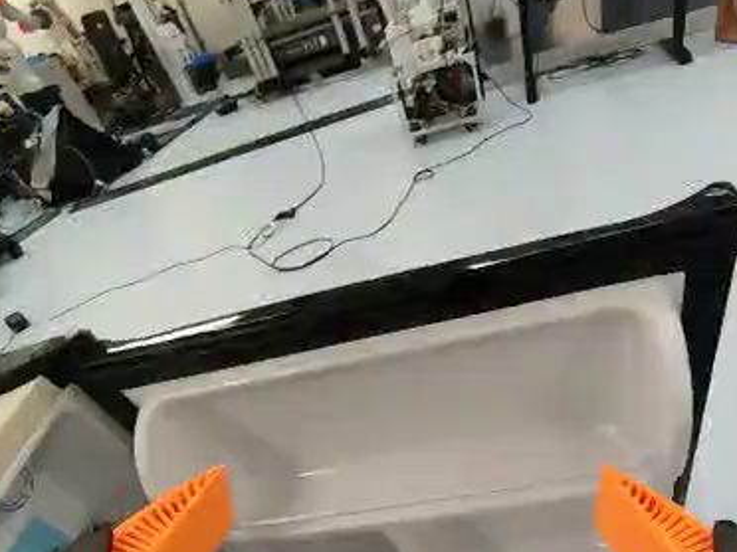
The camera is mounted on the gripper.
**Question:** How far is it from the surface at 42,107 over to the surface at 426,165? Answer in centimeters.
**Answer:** 423 cm.

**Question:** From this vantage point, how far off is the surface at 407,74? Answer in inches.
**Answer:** 120 in.

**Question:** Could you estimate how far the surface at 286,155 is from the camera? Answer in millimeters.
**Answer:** 3883 mm.

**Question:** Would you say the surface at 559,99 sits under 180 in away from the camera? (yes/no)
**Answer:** Yes.

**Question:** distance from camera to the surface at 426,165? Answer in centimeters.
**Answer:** 281 cm.

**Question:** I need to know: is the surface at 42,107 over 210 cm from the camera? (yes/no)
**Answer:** Yes.

